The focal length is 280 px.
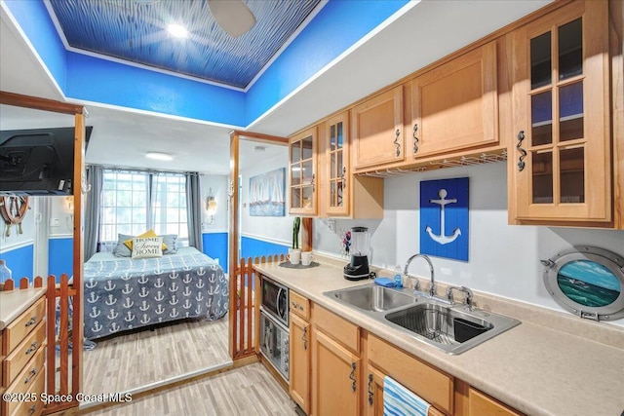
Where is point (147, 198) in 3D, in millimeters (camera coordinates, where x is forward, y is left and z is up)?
(5324, 3142, 186)

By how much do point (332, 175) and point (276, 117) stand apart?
0.66 m

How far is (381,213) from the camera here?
213 cm

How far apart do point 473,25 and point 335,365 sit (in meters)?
1.78

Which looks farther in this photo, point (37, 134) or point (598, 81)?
point (37, 134)

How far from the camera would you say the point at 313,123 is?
240cm

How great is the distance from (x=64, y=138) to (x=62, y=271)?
3.97m

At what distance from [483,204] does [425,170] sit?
1.32ft

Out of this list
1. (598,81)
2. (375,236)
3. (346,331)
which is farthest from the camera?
(375,236)

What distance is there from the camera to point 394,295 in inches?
71.7

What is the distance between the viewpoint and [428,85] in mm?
1465

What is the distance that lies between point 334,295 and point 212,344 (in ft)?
6.40

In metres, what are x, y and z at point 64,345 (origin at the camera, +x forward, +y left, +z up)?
(1.98, 1.75, -0.98)

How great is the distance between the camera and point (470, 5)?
103 cm

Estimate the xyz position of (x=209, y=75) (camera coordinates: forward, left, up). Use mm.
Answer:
(2352, 869, 1120)

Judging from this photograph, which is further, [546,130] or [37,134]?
[37,134]

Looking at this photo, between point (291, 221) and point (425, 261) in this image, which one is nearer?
point (425, 261)

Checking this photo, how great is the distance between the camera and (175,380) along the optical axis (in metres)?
2.31

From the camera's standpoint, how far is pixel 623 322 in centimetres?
107

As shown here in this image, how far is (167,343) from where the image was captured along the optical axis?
302 cm

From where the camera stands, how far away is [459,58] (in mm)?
1324

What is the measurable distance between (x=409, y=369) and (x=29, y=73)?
2.47m

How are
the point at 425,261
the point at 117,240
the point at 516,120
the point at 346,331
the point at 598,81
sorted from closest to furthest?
1. the point at 598,81
2. the point at 516,120
3. the point at 346,331
4. the point at 425,261
5. the point at 117,240
